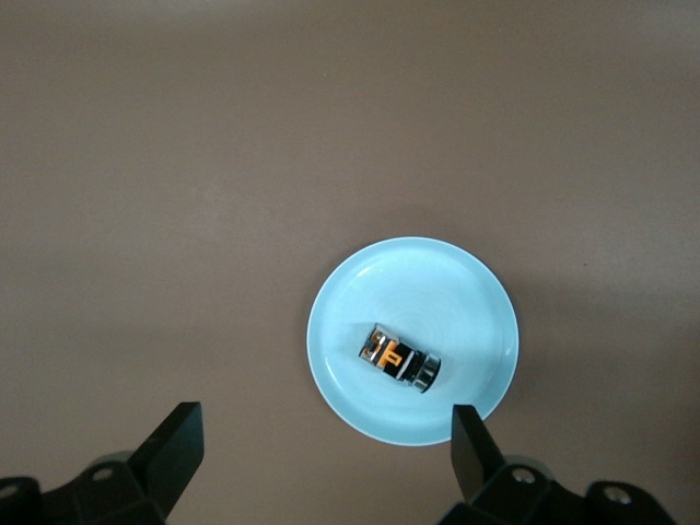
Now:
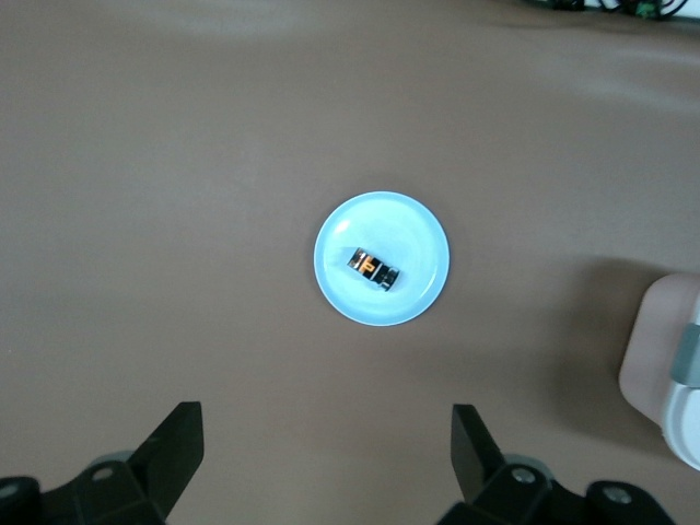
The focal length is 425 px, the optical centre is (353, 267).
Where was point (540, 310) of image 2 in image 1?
[668, 407]
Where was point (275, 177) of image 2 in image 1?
[243, 223]
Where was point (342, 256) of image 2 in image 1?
[351, 337]
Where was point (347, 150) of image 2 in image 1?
[349, 175]
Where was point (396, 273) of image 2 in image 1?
[437, 365]
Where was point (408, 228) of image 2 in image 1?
[450, 289]
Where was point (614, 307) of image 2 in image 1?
out of view
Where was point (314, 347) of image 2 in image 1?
[315, 476]
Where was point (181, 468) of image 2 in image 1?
on the gripper
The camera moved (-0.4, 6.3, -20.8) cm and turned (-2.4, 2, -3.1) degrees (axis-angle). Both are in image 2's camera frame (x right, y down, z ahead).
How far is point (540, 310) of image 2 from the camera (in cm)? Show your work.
Same point in image 1: (668, 407)
Lens distortion: small
Without the rotation = (668, 407) rotated by (2.4, -2, 3.1) degrees = (634, 400)
Shift in x = 634 - 540 = 94 px
Pixels from centre = 634 - 353 = 281 px
Depth = (focal length * move right - pixels from centre * move ahead) / shift = (425 * (-0.4) - 281 * (-20.8)) / 94 = (-170 - (-5844.8)) / 94 = 5674.8 / 94 = 60.4 cm
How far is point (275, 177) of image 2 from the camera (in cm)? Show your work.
Same point in image 1: (243, 223)
Lens distortion: small
Without the rotation = (243, 223) rotated by (2.4, -2, 3.1) degrees = (229, 198)
Shift in x = 229 - 275 = -46 px
Pixels from centre = 229 - 353 = -124 px
Depth = (focal length * move right - pixels from centre * move ahead) / shift = (425 * (-0.4) - (-124) * (-20.8)) / (-46) = (-170 - 2579.2) / (-46) = -2749.2 / (-46) = 59.8 cm
